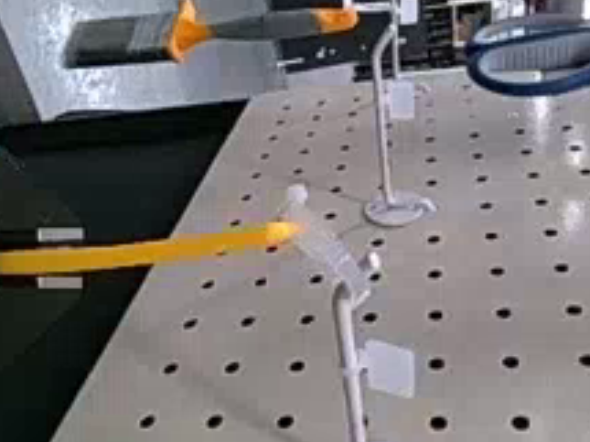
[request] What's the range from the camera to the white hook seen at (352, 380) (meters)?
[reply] I'd estimate 0.157 m.
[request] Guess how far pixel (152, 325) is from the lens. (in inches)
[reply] Depth: 11.4 in.
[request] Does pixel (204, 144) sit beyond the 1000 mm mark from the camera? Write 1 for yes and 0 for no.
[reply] 0
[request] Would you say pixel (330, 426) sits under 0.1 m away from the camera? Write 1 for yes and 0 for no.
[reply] 0
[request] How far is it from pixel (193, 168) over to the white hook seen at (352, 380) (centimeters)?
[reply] Best guess: 34.3 cm.
